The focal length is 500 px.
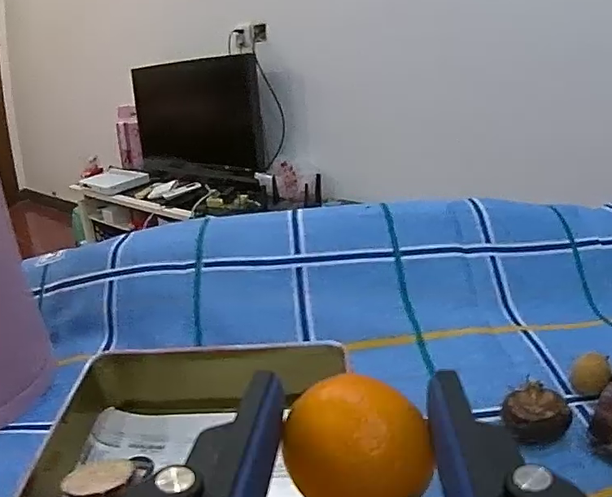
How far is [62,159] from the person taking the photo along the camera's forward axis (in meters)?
3.137

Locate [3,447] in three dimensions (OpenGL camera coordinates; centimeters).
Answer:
(-19.5, -12.3, -25.5)

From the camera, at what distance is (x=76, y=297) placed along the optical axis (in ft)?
1.257

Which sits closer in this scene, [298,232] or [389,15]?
[298,232]

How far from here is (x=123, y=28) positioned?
2.269 metres

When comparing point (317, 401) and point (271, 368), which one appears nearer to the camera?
point (317, 401)

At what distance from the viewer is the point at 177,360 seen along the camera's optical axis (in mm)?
269

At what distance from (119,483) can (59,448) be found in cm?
5.4

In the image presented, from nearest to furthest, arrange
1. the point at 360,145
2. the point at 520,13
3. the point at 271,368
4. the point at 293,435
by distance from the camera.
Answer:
1. the point at 293,435
2. the point at 271,368
3. the point at 520,13
4. the point at 360,145

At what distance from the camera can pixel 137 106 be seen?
2.101 m

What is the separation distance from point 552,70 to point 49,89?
3.140 metres

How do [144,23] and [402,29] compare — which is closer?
[402,29]

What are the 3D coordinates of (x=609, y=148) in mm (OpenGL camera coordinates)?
(803, 275, -1131)

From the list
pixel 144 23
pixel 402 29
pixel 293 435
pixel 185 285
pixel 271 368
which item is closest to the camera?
pixel 293 435

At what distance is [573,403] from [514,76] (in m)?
1.211

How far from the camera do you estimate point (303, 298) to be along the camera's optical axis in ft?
1.196

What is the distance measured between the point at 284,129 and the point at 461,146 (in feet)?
2.263

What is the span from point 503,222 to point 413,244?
0.082 meters

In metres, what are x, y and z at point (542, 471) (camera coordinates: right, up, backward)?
(0.040, -0.039, -0.073)

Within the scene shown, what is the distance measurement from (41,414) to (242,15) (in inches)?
70.58

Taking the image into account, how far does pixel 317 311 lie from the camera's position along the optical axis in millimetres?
357

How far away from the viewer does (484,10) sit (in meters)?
1.223

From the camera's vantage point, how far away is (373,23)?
57.11 inches
